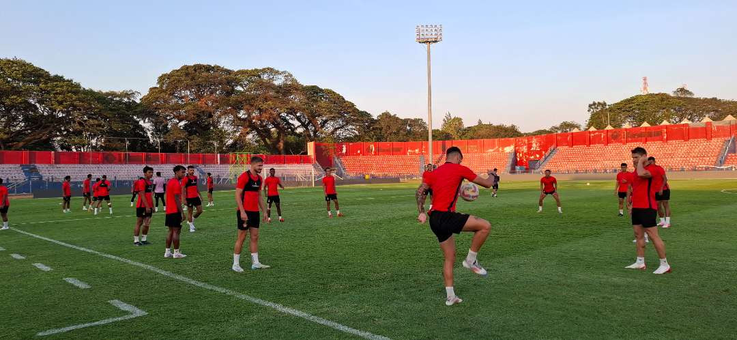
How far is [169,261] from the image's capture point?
911 cm

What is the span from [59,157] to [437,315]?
5830cm

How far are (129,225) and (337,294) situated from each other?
40.0ft

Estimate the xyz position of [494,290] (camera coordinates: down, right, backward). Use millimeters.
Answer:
(1653, 1727, -6508)

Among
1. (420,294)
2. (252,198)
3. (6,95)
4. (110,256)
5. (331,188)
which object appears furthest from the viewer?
(6,95)

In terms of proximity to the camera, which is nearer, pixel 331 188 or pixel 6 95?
pixel 331 188

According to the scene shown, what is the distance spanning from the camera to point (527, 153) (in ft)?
239

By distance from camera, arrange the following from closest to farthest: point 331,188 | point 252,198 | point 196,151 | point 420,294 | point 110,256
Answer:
1. point 420,294
2. point 252,198
3. point 110,256
4. point 331,188
5. point 196,151

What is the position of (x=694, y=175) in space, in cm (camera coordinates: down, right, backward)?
(51, 3229, -4700)

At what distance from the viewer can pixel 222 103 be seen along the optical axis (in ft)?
243

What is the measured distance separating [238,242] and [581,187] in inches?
1410

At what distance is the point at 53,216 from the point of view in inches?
792

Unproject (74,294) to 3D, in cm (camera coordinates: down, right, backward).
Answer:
(175, -415, -668)

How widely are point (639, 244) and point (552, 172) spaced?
183ft

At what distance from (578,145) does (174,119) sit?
2408 inches

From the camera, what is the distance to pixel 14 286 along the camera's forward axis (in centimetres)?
725

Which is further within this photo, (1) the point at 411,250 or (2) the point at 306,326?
(1) the point at 411,250

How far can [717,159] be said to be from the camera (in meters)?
55.3

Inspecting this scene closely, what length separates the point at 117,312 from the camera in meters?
5.79

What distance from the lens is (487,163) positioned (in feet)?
240

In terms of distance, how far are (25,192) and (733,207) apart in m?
46.5

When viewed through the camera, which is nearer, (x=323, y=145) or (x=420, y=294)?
(x=420, y=294)

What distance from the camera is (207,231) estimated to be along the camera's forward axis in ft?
45.6
